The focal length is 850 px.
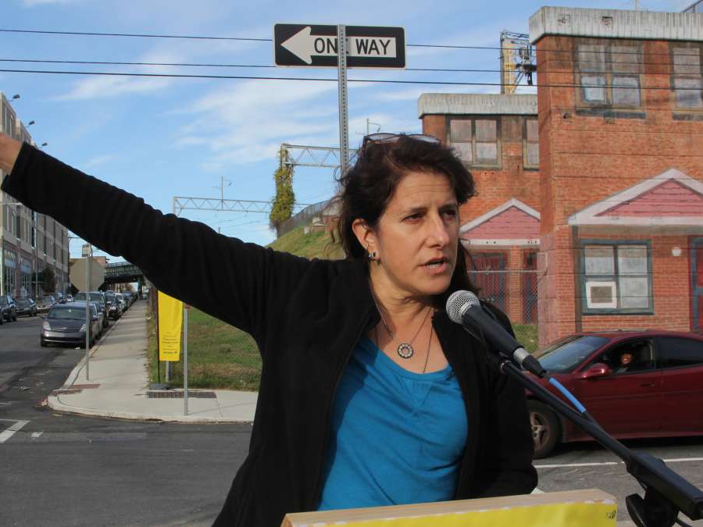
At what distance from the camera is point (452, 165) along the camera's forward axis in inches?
99.6

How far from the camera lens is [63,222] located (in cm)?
215

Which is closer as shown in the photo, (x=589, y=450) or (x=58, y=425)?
(x=589, y=450)

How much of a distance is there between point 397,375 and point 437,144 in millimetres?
729

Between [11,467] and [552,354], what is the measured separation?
7.01m

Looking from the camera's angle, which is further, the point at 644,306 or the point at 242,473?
the point at 644,306

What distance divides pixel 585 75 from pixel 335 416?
20482 mm

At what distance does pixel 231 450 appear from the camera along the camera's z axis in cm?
1115

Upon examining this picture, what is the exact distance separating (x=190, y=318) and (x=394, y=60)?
114 ft

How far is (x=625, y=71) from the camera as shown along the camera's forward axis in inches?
849

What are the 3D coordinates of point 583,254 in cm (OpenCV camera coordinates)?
(571, -23, 2118)

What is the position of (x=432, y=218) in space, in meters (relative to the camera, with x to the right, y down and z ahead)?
(0.23, -0.13, 2.41)

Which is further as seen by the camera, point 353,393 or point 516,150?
point 516,150

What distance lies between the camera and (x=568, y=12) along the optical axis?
21058 mm

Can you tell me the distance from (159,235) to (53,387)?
57.6ft

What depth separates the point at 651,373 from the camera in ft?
35.2

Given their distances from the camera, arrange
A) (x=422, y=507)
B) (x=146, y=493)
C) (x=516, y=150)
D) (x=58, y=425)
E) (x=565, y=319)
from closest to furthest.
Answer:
(x=422, y=507)
(x=146, y=493)
(x=58, y=425)
(x=565, y=319)
(x=516, y=150)

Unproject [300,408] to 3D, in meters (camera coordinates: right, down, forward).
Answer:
(-0.13, 0.37, 2.16)

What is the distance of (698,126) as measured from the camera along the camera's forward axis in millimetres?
22000

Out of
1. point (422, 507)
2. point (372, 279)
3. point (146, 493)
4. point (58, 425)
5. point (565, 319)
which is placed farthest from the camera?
point (565, 319)

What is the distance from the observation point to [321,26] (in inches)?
360

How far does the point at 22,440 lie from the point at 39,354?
16.2 meters

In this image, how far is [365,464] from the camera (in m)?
2.21
